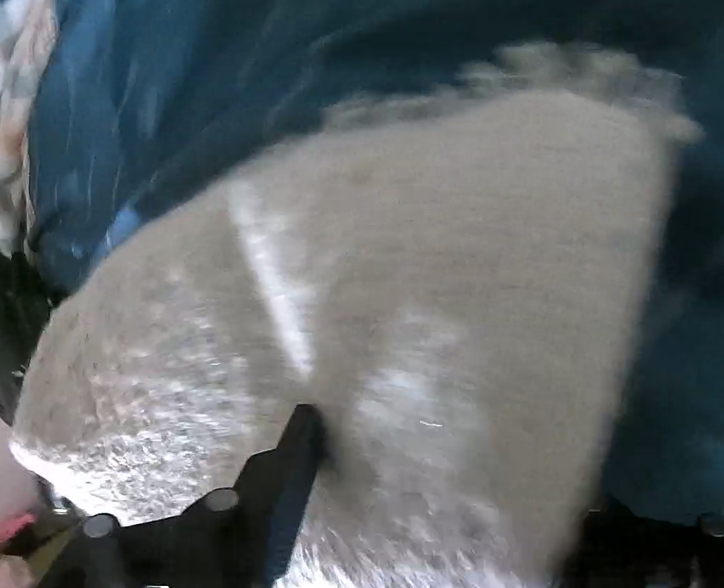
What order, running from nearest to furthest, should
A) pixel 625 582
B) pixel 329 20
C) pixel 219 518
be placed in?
pixel 625 582 → pixel 219 518 → pixel 329 20

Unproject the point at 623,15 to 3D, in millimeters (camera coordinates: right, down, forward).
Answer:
(62, -70, 79)

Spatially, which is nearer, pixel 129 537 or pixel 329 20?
pixel 129 537

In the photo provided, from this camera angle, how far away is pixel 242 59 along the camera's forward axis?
14.5cm

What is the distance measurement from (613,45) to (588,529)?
0.365 feet

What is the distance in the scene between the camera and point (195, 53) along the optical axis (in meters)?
0.157

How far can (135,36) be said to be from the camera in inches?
6.98

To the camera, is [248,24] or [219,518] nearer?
[219,518]

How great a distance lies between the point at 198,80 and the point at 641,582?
0.686 ft

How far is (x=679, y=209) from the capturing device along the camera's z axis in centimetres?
8.6

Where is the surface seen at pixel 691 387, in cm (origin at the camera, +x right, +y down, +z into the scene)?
(8.8, 2.5, 9.4)

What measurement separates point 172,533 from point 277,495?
0.024m

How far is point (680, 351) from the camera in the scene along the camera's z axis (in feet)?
0.308

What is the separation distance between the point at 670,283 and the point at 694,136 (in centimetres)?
3.8

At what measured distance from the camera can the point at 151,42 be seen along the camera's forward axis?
17.1 centimetres

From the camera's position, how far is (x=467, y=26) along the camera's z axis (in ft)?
0.335

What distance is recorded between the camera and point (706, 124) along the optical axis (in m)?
0.076
